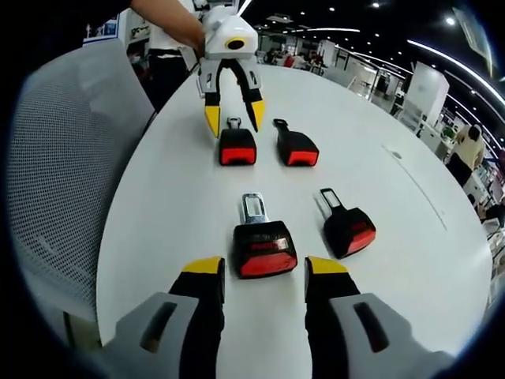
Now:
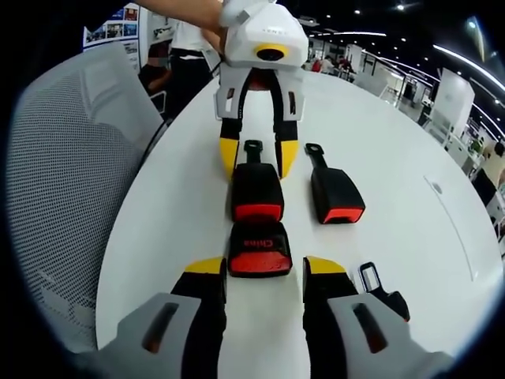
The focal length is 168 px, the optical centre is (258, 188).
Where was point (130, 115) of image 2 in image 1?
[128, 100]
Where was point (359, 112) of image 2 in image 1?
[323, 98]
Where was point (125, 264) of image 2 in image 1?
[131, 207]
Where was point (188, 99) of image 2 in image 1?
[164, 96]
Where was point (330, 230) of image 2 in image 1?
[294, 170]
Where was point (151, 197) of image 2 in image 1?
[151, 158]
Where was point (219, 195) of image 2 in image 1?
[207, 152]
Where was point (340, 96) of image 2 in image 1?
[307, 86]
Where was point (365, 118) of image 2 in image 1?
[329, 103]
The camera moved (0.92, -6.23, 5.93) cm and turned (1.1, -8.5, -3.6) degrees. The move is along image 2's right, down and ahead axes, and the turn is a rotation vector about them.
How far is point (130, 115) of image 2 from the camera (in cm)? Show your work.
In image 1: (128, 100)
Lens distortion: too large to triangulate
Depth ≈ 21.3 cm
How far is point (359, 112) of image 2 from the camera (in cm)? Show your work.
In image 1: (323, 98)
Lens distortion: too large to triangulate
Depth ≈ 48.3 cm
